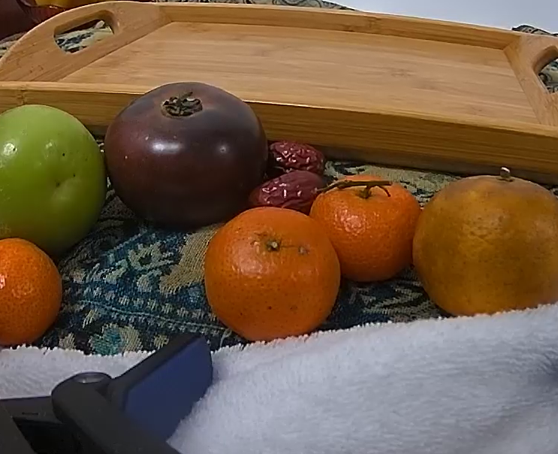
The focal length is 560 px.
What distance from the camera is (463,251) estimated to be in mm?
152

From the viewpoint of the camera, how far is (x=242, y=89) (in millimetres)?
315

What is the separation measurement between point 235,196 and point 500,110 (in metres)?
0.173

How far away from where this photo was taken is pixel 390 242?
0.179 m

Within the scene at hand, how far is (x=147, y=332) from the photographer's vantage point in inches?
6.97

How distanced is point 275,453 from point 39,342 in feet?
0.315

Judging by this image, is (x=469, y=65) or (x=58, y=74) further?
(x=469, y=65)

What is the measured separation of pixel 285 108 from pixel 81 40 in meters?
0.299

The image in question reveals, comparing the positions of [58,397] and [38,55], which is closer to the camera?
[58,397]

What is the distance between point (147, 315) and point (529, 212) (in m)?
0.125

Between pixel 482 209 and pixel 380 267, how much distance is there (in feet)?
0.139

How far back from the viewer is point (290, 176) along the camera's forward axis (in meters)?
0.212

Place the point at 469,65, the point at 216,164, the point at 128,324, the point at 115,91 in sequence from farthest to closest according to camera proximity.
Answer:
the point at 469,65
the point at 115,91
the point at 216,164
the point at 128,324

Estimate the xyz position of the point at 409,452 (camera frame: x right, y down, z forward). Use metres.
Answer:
(0.029, 0.053, 0.120)

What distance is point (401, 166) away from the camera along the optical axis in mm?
250

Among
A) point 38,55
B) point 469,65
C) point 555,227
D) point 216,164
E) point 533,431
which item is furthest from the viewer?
point 469,65

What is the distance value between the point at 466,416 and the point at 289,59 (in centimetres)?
29.8

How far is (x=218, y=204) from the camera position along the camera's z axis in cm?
20.6

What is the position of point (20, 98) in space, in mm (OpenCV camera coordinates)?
(-144, -67, 278)

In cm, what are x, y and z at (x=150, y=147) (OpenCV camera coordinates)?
(-4.8, -2.8, 20.1)

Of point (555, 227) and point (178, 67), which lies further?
point (178, 67)

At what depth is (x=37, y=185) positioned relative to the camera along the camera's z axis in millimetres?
183

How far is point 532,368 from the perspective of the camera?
0.133 meters
